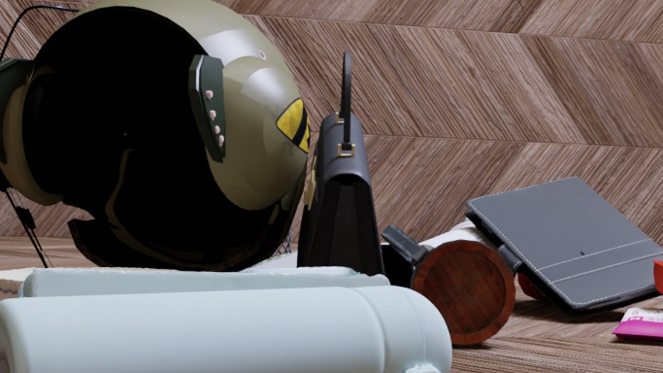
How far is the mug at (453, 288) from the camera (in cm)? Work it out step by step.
Opposite edges: (389, 225), (496, 333)
Real size across the line of sight ≈ 12.5 cm
Size in the image = sqrt((496 - 389)^2 + (333 - 225)^2) = 152 px
Focal length ≈ 890 px
Depth = focal length * real size / size in the image = 890 * 12.5 / 152 = 73.2 cm
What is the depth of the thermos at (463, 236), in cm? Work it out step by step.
Opposite edges: (420, 242), (514, 275)
Real size across the line of sight ≈ 11.0 cm
Size in the image = sqrt((514 - 420)^2 + (275 - 242)^2) = 100 px
Depth = focal length * real size / size in the image = 890 * 11.0 / 100 = 97.9 cm
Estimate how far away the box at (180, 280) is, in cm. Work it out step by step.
Opposite edges: (20, 287), (385, 276)
Real size across the line of sight ≈ 19.0 cm
Size in the image = sqrt((385 - 20)^2 + (287 - 276)^2) = 365 px
Depth = focal length * real size / size in the image = 890 * 19.0 / 365 = 46.3 cm
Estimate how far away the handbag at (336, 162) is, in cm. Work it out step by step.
Opposite edges: (345, 51), (377, 275)
Real size across the line of sight ≈ 17.3 cm
Size in the image = sqrt((377 - 345)^2 + (275 - 51)^2) = 226 px
Depth = focal length * real size / size in the image = 890 * 17.3 / 226 = 68.1 cm
